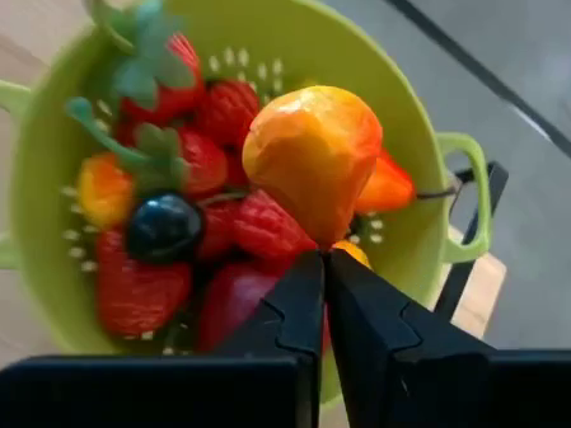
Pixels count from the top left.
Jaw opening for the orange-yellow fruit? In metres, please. 0.029
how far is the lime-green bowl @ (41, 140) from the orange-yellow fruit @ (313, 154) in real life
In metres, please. 0.087
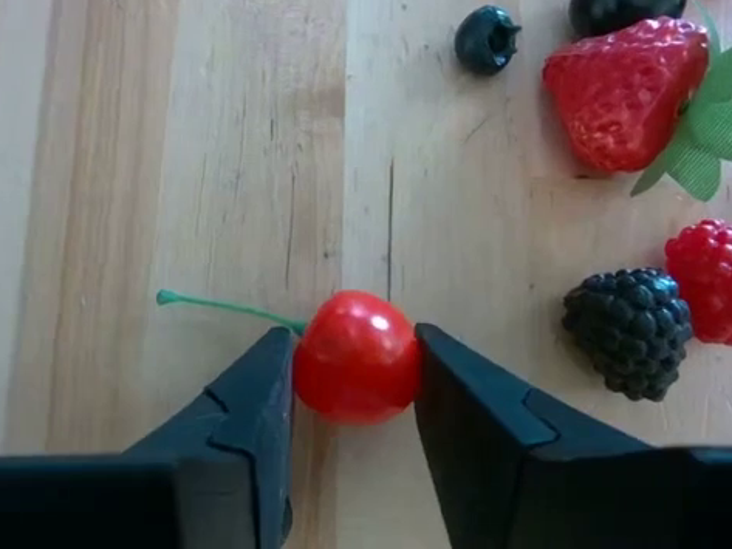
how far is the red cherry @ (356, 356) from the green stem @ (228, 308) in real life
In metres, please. 0.034
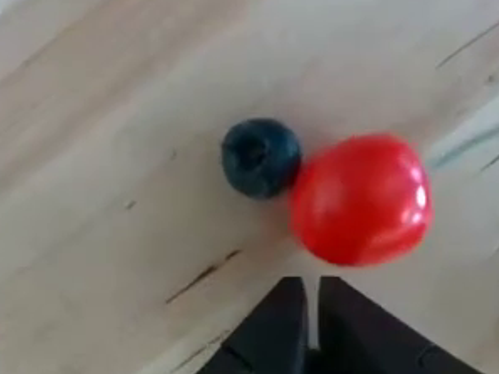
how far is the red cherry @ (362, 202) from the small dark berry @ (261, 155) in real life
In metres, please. 0.021
